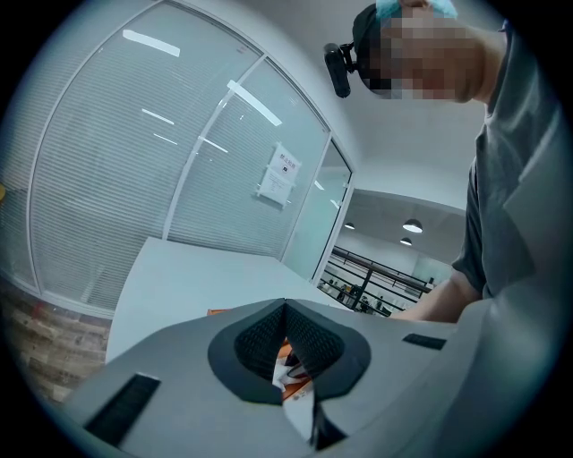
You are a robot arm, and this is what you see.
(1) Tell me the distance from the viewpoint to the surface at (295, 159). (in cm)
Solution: 117.7 centimetres
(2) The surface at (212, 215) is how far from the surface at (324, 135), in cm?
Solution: 146.6 centimetres
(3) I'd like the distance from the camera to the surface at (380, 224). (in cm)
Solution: 479.5 centimetres
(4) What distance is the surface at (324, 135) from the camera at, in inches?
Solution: 53.5 inches
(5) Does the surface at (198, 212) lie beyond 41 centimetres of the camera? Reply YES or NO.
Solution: YES
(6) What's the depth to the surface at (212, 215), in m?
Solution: 0.857 metres
